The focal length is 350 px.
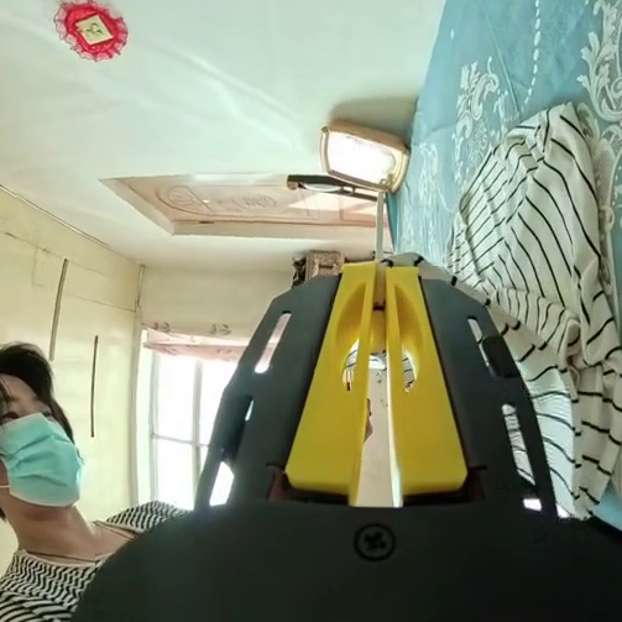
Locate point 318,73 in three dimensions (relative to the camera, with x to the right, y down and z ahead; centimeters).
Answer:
(0.0, -86.6, 109.7)

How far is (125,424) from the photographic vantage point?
4306 mm

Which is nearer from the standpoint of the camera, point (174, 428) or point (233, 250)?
point (233, 250)

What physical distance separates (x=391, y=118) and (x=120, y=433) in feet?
15.627

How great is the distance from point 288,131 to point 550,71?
54.68 inches

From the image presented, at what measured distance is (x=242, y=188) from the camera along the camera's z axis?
7.798 ft

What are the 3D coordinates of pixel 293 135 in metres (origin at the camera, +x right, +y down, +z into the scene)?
(-0.103, -0.830, 1.533)

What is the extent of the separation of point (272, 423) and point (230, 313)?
14.252 ft

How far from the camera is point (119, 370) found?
4.186m

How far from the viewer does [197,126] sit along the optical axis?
151.3 cm

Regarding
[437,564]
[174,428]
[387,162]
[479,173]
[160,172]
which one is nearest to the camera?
[437,564]

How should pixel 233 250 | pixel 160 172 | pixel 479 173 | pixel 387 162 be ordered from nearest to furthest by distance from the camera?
pixel 479 173 → pixel 387 162 → pixel 160 172 → pixel 233 250

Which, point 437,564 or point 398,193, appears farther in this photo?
point 398,193

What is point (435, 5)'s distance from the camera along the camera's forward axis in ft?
2.341

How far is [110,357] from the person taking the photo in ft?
13.189

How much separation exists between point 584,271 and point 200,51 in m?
1.355

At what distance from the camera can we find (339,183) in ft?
6.380

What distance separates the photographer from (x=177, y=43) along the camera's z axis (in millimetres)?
979

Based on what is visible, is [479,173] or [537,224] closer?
[537,224]

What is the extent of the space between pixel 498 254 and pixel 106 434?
4805 millimetres

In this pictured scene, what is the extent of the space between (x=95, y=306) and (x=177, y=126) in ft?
9.743

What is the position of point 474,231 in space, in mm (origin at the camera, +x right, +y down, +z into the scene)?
(294, -142, 570)

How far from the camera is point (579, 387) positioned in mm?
256
